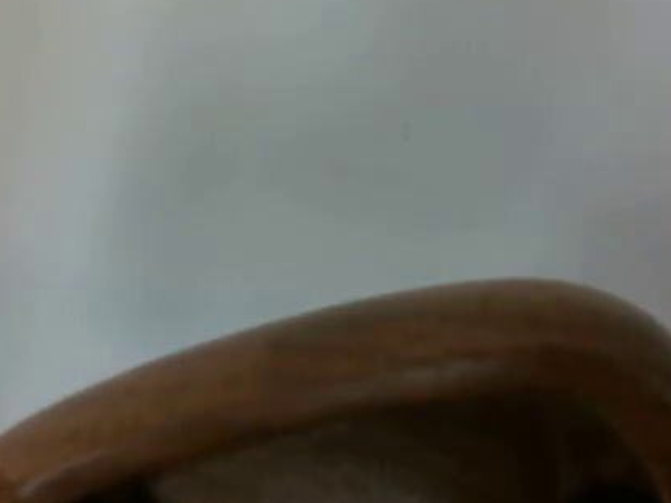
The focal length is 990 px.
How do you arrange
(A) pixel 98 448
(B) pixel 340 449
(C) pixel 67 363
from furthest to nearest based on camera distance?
1. (C) pixel 67 363
2. (B) pixel 340 449
3. (A) pixel 98 448

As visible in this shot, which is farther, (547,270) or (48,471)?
(547,270)

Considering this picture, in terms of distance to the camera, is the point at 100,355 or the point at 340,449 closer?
the point at 340,449

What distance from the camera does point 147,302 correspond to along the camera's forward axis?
241mm

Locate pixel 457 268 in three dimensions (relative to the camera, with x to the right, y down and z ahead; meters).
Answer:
(0.029, 0.004, 0.241)

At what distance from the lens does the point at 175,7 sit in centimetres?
24.3

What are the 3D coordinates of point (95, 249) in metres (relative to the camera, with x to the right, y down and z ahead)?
(-0.059, -0.001, 0.241)

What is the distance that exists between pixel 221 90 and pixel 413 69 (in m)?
0.05

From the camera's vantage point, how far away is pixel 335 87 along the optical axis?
0.24 m

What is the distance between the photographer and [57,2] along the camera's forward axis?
0.24m

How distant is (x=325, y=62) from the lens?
243 mm

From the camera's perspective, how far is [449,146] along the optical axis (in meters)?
0.24

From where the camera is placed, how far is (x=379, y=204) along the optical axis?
0.793 feet

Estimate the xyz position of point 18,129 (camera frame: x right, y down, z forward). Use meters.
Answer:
(-0.077, -0.030, 0.242)

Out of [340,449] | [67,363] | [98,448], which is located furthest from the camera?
[67,363]

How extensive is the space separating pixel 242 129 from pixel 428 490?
14.0cm

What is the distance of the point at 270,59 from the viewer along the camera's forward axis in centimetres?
24.3

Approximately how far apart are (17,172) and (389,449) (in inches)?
6.13

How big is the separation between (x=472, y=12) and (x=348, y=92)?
35 mm

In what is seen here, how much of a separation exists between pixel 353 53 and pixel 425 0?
0.02 m

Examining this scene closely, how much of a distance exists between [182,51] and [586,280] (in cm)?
11.2

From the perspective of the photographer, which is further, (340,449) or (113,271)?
(113,271)

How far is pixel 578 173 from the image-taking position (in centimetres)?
24.2
